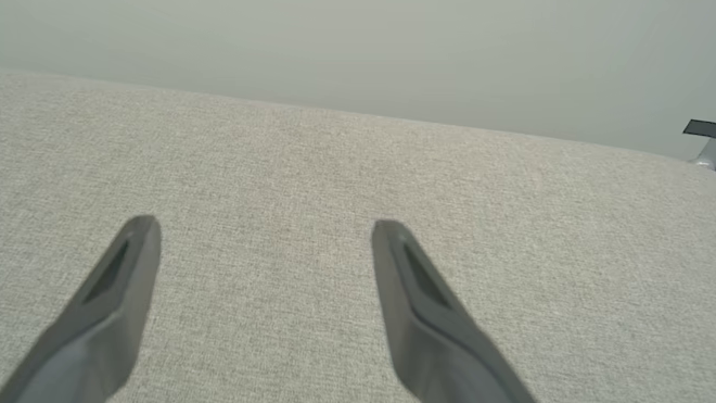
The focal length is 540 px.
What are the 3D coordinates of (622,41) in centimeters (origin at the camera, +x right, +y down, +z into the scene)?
(29.4, -18.2, 66.6)

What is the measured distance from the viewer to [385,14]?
0.637 metres

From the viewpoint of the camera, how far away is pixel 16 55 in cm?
65.8

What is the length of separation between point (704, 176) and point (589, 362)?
28.8cm

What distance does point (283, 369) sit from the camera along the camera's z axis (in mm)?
243

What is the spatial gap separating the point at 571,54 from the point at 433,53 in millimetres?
155

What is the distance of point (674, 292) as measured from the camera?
348 mm

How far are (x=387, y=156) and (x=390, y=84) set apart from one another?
1.015ft

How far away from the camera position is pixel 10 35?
639mm

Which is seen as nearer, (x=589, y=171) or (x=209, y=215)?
(x=209, y=215)

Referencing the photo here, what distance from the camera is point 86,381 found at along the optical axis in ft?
0.228

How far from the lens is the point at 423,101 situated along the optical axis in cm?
71.0

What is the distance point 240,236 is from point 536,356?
0.162 metres

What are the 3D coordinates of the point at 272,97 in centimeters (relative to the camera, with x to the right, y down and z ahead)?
(-11.4, -13.9, 70.2)

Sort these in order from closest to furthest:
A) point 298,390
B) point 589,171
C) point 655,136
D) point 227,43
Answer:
point 298,390
point 589,171
point 227,43
point 655,136

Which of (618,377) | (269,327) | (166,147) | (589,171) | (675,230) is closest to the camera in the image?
(269,327)

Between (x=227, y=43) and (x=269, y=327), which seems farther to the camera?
(x=227, y=43)

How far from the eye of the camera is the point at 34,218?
0.905 feet

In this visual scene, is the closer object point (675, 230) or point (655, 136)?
point (675, 230)

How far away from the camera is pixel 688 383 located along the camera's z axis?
0.970ft

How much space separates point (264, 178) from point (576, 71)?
1.579ft

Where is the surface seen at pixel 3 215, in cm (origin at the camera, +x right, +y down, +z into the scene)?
(-20.1, 0.9, 27.2)

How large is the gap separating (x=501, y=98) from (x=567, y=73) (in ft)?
0.251
